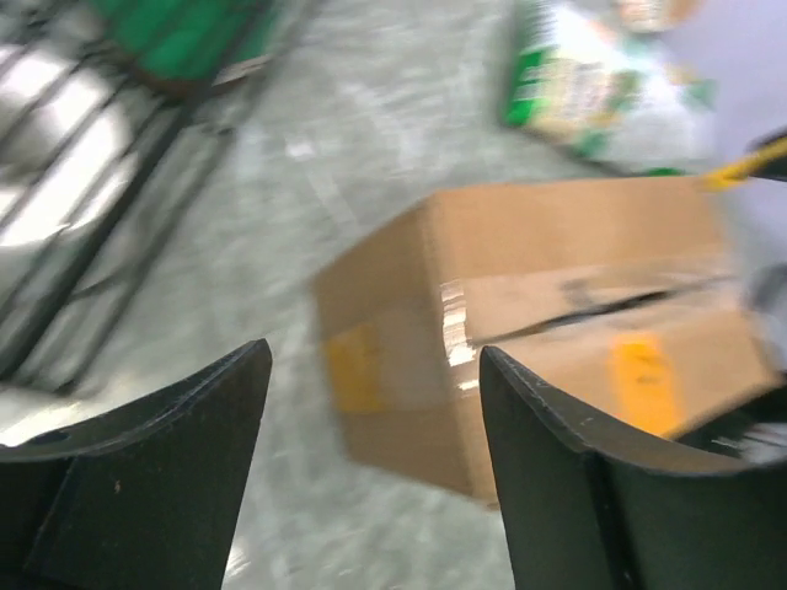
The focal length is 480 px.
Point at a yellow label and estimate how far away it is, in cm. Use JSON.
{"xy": [351, 350], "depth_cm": 32.3}
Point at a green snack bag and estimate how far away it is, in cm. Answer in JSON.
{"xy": [597, 91], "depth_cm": 49.2}
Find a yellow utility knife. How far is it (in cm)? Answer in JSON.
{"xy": [766, 162], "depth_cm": 33.7}
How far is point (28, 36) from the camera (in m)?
0.33
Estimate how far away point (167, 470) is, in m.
0.08
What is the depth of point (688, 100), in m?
0.52
